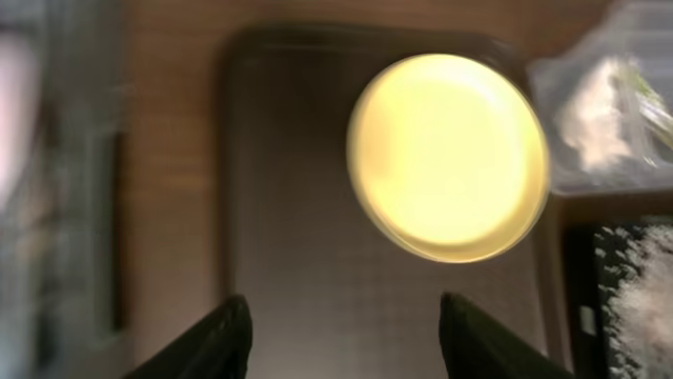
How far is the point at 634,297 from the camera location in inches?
13.12

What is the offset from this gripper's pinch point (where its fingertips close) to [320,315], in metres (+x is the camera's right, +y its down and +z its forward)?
(-0.014, 0.067, 0.181)

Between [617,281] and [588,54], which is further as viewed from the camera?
[617,281]

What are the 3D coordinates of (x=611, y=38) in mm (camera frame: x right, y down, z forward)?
(211, -118, 262)

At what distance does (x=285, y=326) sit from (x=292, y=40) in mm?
241

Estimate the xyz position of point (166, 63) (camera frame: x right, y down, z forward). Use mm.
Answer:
(-144, -106, 284)

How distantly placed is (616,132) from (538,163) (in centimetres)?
7.6

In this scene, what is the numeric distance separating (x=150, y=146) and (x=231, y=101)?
7.4 centimetres

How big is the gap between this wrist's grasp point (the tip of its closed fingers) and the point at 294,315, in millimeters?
192

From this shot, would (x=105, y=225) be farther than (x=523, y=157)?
No

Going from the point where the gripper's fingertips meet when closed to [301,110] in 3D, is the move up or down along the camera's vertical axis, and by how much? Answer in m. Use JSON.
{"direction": "up", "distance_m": 0.103}

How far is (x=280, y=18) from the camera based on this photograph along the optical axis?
30.1 cm

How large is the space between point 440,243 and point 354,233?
7.6 centimetres

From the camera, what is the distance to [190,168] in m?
0.28

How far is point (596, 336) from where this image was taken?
12.04 inches

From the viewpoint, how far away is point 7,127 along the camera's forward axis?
0.24 m

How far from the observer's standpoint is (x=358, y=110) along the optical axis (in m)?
0.30

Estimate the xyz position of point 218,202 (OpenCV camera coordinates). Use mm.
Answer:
(-97, 10, 274)

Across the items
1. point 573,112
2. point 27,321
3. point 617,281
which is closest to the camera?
point 27,321

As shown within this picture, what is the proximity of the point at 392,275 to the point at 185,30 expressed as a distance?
0.899 ft

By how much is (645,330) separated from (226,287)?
0.40 m

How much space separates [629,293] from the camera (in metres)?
0.33

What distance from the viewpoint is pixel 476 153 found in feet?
1.04

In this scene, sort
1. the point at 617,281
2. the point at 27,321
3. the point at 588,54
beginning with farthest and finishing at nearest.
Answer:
the point at 617,281 → the point at 588,54 → the point at 27,321

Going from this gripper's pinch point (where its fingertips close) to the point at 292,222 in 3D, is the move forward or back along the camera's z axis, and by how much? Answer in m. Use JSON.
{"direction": "forward", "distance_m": 0.186}

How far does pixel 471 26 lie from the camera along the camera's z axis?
34.1 cm
